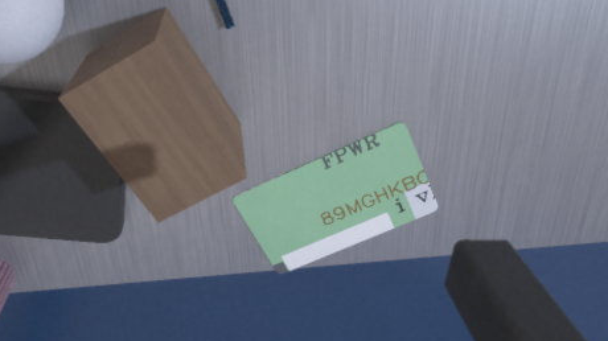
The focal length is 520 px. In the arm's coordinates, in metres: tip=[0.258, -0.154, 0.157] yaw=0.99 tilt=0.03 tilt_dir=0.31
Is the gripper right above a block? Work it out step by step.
Block: at (157, 116)
Where the gripper would land: (187, 92)
Error right in the picture ≈ -0.010 m
Error up in the picture ≈ -0.009 m
Picture right, in the arm's axes = (cos(yaw), sin(yaw)) = (cos(0.99), sin(0.99)) = (0.549, 0.836)
Picture up, in the arm's axes = (-sin(yaw), cos(yaw)) = (-0.836, 0.549)
Move = error right × picture right + error up × picture up = -0.010 × (0.549, 0.836) + (-0.009) × (-0.836, 0.549) = (0.002, -0.013) m
Goal = tip + move = (0.258, -0.154) + (0.002, -0.013) = (0.260, -0.167) m
Length of the move = √(0.002² + (-0.013)²) = 0.013 m
Lined up (within 0.02 m)? 0.013 < 0.02, so yes
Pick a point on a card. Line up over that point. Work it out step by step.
Card: at (339, 198)
Where the gripper would land: (187, 92)
Error right in the picture ≈ 0.069 m
Error up in the picture ≈ -0.073 m
Picture right, in the arm's axes = (cos(yaw), sin(yaw)) = (cos(0.99), sin(0.99)) = (0.549, 0.836)
Picture up, in the arm's axes = (-sin(yaw), cos(yaw)) = (-0.836, 0.549)
Move = error right × picture right + error up × picture up = 0.069 × (0.549, 0.836) + (-0.073) × (-0.836, 0.549) = (0.099, 0.018) m
Goal = tip + move = (0.258, -0.154) + (0.099, 0.018) = (0.357, -0.136) m
Length of the move = √(0.099² + 0.018²) = 0.101 m
Lined up before moving (within 0.02 m)? 0.101 ≥ 0.02, so no
